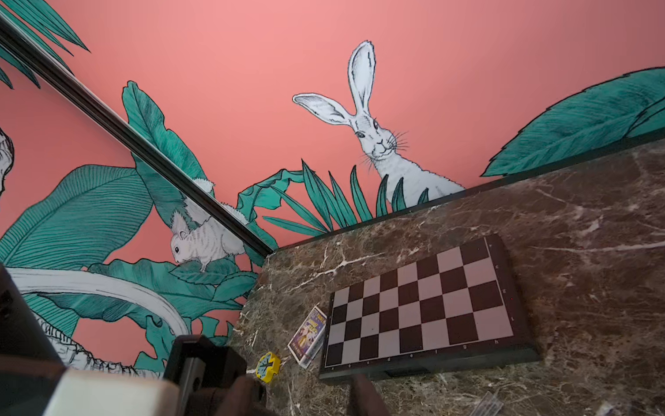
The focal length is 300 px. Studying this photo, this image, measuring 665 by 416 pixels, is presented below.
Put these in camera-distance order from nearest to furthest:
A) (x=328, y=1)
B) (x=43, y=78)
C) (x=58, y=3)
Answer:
(x=328, y=1)
(x=58, y=3)
(x=43, y=78)

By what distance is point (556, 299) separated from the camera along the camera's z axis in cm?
34.7

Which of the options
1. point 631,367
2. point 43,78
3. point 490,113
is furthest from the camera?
point 43,78

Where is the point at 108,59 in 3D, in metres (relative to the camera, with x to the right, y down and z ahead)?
(-0.495, -0.305, 0.603)

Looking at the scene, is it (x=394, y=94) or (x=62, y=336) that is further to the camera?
(x=62, y=336)

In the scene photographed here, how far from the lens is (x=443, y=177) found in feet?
1.86

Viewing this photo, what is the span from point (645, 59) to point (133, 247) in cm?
92.9

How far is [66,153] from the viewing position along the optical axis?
629 millimetres

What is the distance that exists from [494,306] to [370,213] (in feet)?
1.19

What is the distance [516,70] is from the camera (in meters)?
0.42

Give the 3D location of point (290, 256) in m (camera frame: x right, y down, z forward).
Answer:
(-0.121, 0.126, 0.801)

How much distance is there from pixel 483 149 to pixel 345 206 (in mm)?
297

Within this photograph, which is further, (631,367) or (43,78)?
(43,78)

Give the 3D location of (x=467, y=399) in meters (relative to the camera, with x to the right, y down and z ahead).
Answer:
(0.144, 0.194, 0.337)

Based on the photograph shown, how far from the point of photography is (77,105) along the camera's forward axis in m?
0.67

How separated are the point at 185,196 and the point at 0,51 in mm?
493

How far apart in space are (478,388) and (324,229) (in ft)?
1.64

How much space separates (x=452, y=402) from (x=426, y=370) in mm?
38

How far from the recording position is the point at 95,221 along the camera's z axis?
637mm

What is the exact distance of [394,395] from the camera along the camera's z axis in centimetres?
38.8

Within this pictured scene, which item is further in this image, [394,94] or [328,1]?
[394,94]

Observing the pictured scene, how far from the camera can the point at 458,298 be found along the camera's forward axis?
0.39 meters

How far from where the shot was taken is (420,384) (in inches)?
14.88
